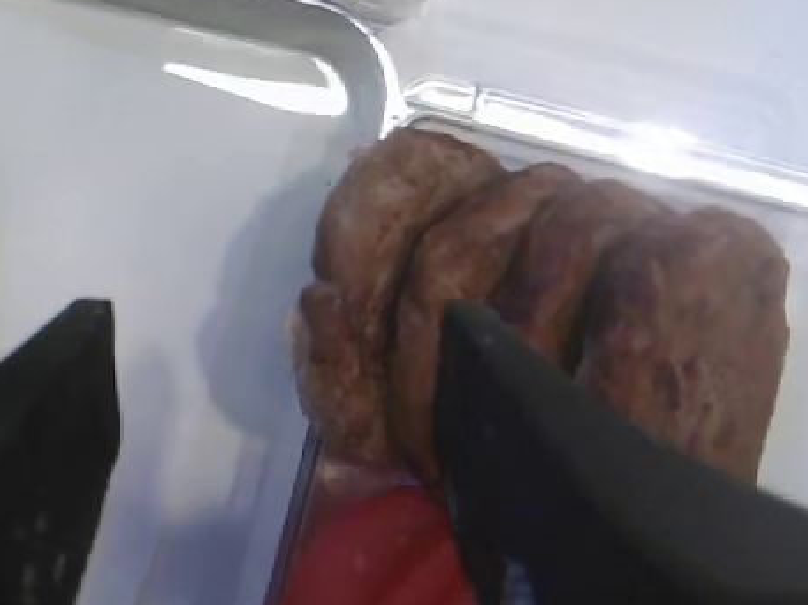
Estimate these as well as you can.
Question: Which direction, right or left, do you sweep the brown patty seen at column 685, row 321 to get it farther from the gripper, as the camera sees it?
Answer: Right.

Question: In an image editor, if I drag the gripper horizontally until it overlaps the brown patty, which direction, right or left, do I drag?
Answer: Right.

